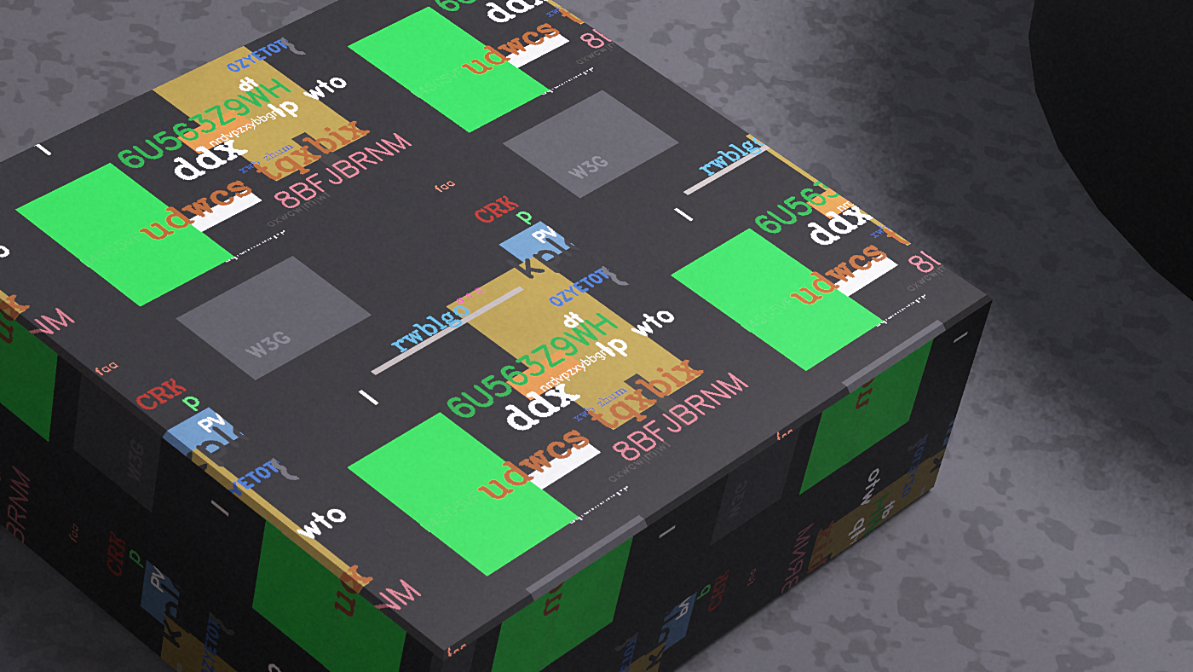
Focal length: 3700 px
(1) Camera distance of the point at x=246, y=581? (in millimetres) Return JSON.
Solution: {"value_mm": 504}
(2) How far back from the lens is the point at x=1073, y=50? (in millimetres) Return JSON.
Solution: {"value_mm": 651}
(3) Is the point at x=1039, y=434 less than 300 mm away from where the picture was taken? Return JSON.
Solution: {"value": false}
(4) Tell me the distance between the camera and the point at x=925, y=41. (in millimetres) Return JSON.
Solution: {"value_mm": 677}
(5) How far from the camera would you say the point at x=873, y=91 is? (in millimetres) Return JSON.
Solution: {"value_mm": 662}
